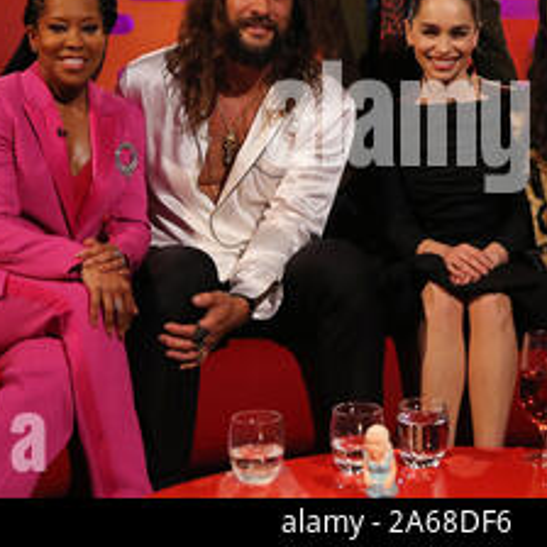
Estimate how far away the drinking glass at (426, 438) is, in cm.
163.2
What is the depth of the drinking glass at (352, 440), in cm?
161.2
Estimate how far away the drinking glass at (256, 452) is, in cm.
156.2
